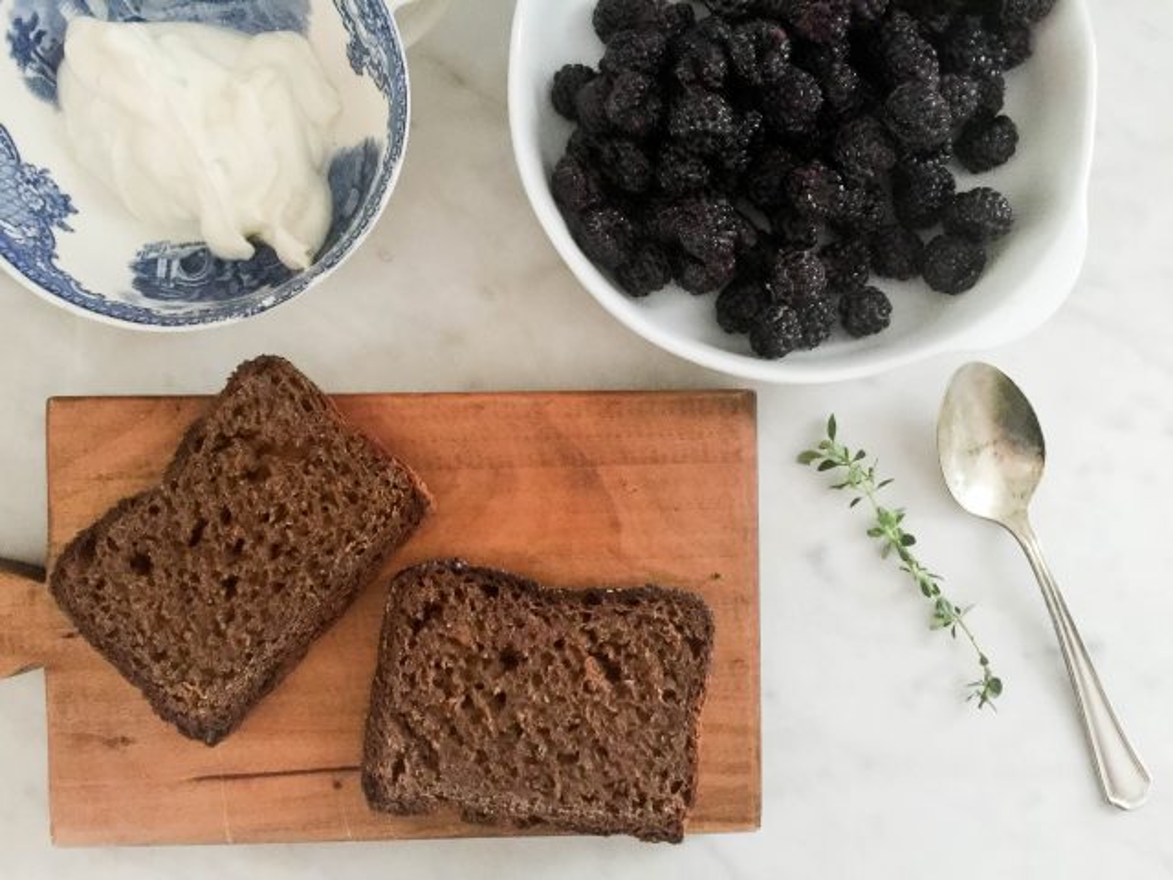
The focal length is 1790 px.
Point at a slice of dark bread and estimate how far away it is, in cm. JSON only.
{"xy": [237, 549], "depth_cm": 55.5}
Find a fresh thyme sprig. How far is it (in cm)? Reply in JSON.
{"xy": [898, 545], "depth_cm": 57.7}
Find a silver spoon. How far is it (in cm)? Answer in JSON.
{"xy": [1003, 495], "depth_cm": 58.6}
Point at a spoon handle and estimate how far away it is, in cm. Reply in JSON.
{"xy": [1089, 693], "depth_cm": 59.2}
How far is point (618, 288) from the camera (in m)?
0.549
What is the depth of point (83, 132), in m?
0.541
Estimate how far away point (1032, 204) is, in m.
0.550
